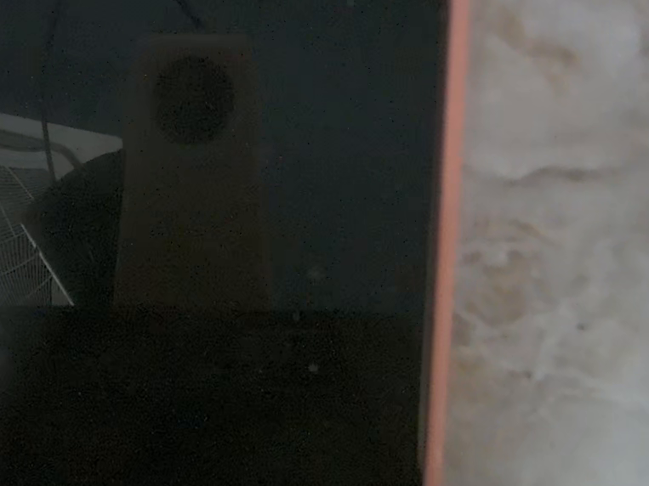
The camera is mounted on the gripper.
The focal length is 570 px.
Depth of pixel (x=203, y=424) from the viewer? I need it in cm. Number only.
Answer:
8.7
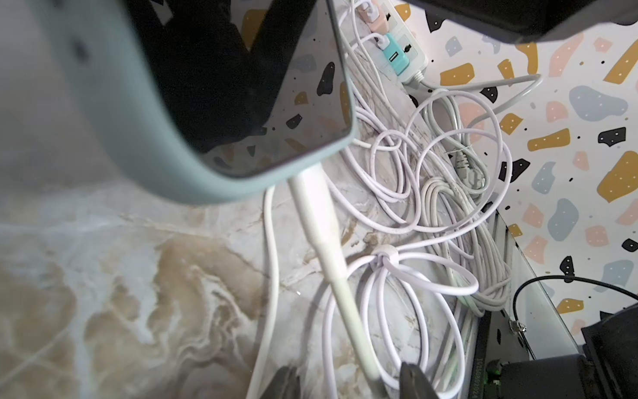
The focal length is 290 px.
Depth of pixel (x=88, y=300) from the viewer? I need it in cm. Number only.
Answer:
9.2
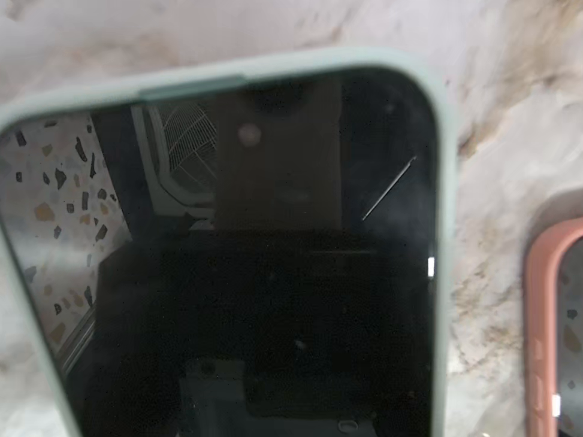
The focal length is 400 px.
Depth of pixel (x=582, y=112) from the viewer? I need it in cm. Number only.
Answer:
13.0
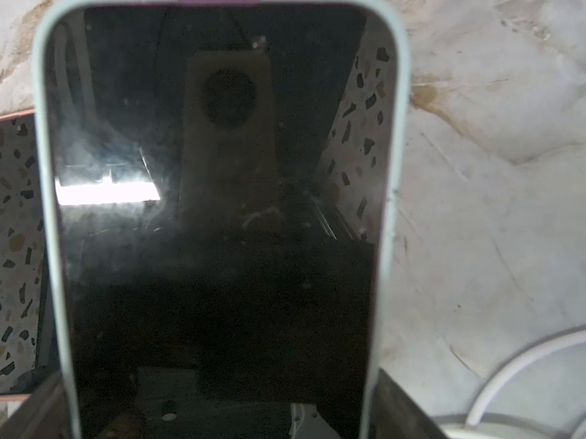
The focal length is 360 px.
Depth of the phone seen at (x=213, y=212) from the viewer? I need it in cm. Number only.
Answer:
7.8
